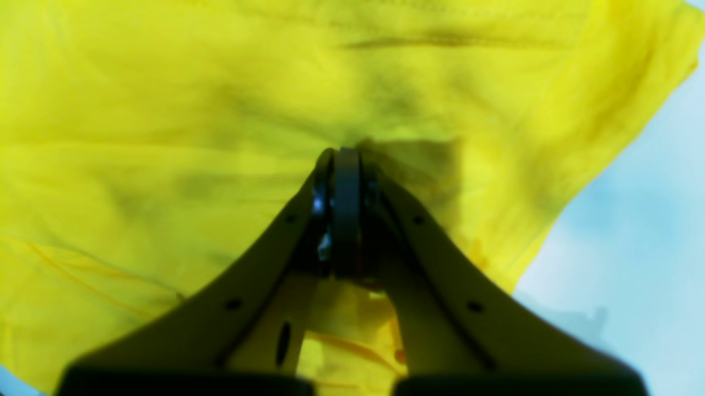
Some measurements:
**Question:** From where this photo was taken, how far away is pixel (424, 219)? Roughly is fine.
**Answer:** 82 mm

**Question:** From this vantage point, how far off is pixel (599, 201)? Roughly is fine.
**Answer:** 104 mm

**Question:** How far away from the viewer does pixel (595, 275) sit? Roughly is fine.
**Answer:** 113 mm

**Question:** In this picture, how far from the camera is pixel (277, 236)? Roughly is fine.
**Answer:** 77 mm

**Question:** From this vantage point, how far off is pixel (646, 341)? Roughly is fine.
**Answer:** 120 mm

